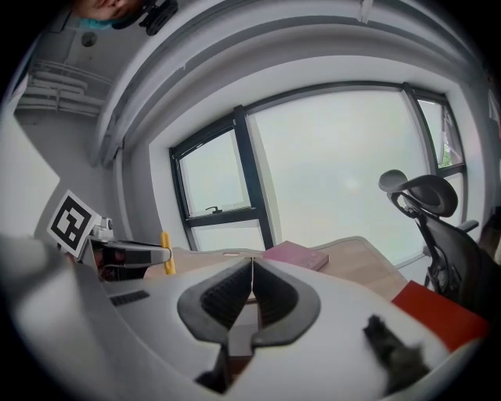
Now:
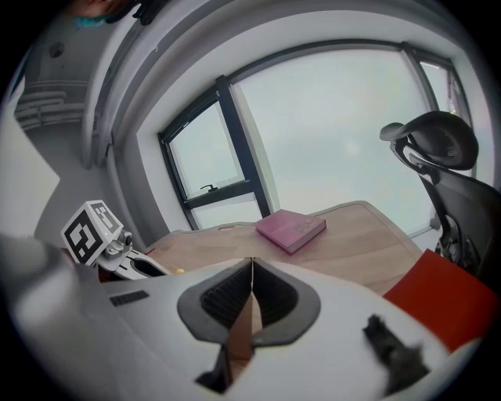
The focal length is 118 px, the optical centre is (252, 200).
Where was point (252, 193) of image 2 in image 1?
[256, 220]
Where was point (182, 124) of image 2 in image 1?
[195, 144]
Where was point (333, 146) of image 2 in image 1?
[335, 182]
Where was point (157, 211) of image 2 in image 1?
[158, 224]
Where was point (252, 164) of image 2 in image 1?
[259, 194]
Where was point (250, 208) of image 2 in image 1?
[254, 235]
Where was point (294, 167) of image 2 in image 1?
[298, 199]
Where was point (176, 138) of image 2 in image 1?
[187, 156]
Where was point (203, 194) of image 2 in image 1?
[207, 215]
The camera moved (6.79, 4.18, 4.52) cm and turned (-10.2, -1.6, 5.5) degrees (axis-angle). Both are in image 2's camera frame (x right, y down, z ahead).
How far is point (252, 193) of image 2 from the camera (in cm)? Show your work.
Match in image 1: (256, 220)
Lens distortion: small
Without the rotation = (256, 220) rotated by (10.2, 1.6, -5.5) degrees = (260, 198)
Shift in x = 260 − 252 = 8 px, too small to triangulate
Estimated depth ≈ 92.2 cm
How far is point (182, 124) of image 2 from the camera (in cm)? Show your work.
Match in image 1: (195, 144)
Lens distortion: too large to triangulate
Estimated depth ≈ 91.1 cm
